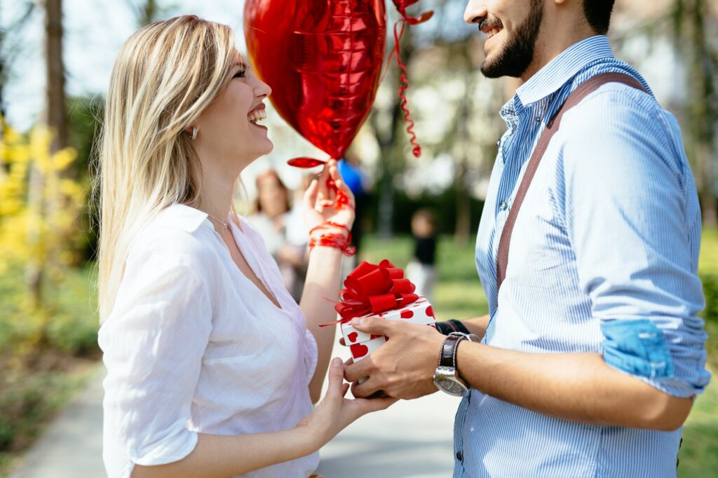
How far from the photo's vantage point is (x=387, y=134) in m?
23.4

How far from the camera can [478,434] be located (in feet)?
5.35

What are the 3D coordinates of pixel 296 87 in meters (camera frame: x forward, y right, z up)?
(2.24, -0.21, 0.52)

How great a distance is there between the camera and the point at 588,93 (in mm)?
1443

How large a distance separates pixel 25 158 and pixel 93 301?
286 cm

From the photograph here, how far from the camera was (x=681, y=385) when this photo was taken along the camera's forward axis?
4.05ft

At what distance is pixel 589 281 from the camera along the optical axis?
128 cm

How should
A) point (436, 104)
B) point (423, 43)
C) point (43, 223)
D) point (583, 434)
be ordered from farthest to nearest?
1. point (436, 104)
2. point (423, 43)
3. point (43, 223)
4. point (583, 434)

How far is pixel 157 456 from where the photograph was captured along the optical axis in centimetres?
148

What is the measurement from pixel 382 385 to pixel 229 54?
998 mm

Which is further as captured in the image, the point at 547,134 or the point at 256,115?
the point at 256,115

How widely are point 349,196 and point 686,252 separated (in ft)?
4.37

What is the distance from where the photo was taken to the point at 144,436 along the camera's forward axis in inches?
58.5

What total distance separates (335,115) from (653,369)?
1414 mm

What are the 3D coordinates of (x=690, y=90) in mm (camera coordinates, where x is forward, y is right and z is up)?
(10141, 5126, 2295)

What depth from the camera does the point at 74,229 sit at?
687 cm

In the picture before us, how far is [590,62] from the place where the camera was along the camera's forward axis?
1.55 metres

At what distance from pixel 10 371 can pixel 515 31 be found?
5707 mm

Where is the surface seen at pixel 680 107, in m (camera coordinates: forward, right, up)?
(11.45, 5.62, 2.30)

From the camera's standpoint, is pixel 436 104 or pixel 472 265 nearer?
pixel 472 265

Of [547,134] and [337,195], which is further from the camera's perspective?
[337,195]

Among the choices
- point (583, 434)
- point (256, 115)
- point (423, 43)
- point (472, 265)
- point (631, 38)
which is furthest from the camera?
point (423, 43)

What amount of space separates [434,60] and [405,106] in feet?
74.5
